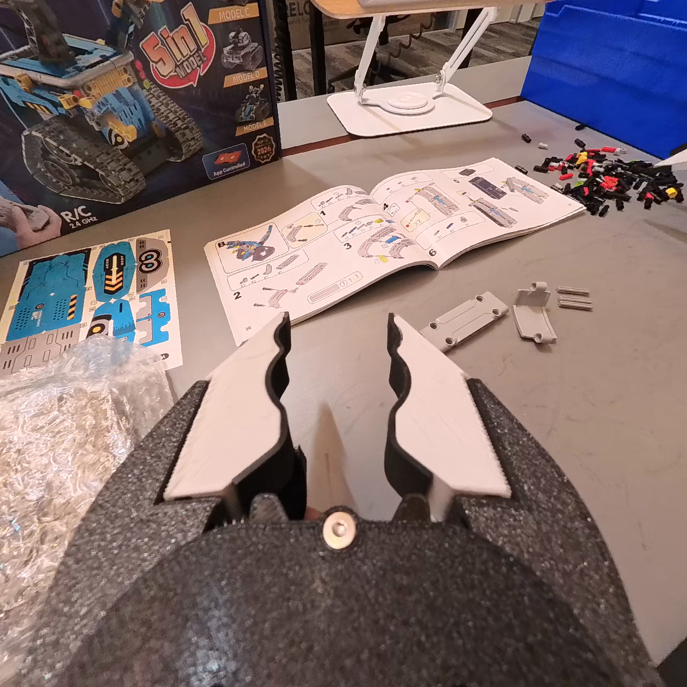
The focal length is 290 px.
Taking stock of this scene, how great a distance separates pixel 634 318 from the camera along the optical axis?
0.728ft

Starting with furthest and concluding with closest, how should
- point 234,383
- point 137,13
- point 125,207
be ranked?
point 125,207 > point 137,13 > point 234,383

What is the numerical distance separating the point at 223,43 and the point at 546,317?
362mm

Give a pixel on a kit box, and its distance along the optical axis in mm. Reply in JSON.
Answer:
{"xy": [122, 100], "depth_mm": 243}

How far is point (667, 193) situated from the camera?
30.8 centimetres

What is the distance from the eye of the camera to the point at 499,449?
70 millimetres

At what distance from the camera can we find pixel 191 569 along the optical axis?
0.153ft

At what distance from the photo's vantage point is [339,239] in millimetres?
254

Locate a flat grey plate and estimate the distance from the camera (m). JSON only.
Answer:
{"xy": [464, 320], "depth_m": 0.215}

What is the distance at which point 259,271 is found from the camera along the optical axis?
251 millimetres

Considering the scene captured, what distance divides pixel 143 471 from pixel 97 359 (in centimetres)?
13.5

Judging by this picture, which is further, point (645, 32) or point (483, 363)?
point (645, 32)

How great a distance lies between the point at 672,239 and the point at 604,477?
264mm

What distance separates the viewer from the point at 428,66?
267.2 cm

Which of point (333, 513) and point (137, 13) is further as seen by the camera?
point (137, 13)

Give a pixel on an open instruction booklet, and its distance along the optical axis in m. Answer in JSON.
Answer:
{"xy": [379, 238], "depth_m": 0.247}

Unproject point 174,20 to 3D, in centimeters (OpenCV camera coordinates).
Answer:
(-13.4, -25.6, 22.8)

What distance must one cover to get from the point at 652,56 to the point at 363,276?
1.442ft

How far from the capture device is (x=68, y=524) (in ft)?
0.38

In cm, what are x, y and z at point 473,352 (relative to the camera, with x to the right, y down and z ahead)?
(9.4, 0.7, 20.8)

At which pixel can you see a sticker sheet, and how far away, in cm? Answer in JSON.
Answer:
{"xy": [85, 297], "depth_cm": 24.1}
